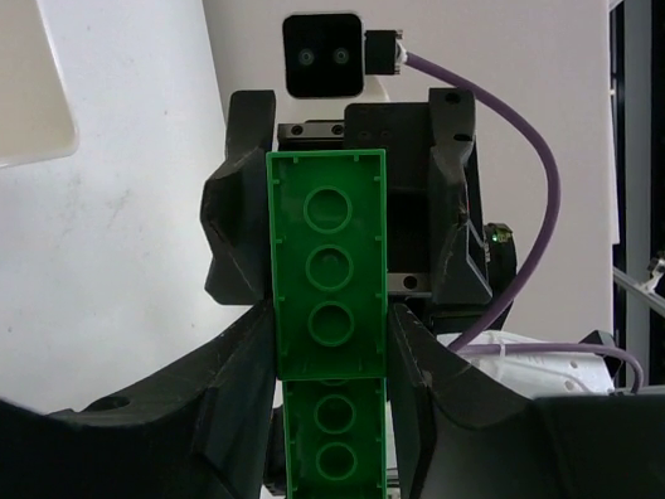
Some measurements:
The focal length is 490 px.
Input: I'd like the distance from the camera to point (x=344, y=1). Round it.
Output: 68 cm
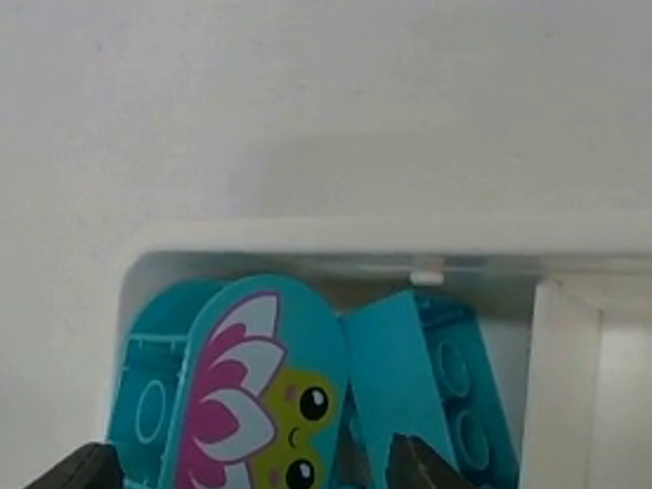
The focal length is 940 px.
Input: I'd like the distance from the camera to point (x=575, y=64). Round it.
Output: 22 cm
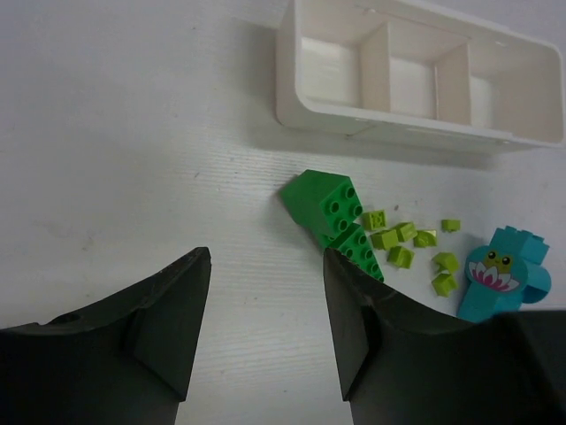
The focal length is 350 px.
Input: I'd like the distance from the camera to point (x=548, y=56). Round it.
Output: 33 cm
